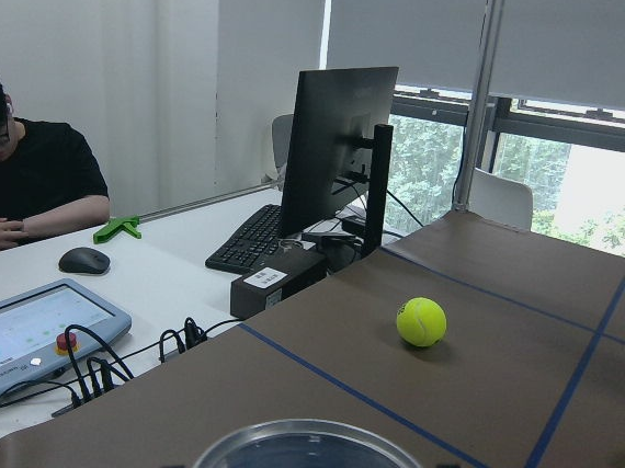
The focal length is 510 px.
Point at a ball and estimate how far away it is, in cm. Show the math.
Location: (421, 322)
Edge pixels: (396, 322), (445, 322)
Size in pixels = 445 - 396 = 49 px
Real size ≈ 6.7 cm
Depth = focal length · real size / size in pixels = 510 · 6.7 / 49 = 69.7 cm
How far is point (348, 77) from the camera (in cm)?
102.7
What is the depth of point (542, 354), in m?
0.727
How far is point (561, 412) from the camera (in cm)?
61.2
